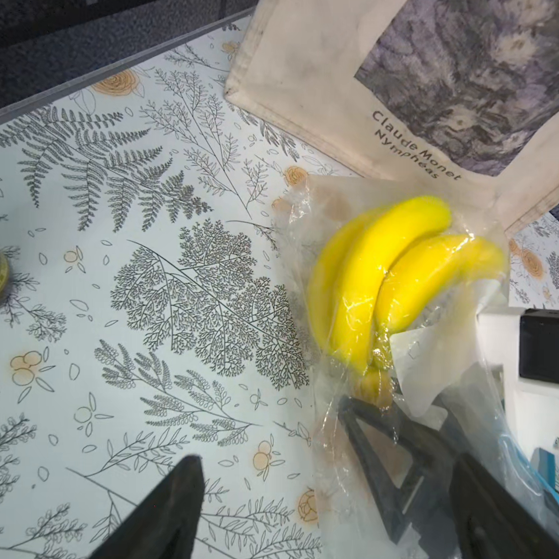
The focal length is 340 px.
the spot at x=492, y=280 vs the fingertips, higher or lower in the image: higher
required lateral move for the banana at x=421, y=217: right
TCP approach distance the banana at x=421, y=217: 172 mm
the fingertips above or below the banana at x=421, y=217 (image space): below
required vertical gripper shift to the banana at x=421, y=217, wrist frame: up: 17 mm
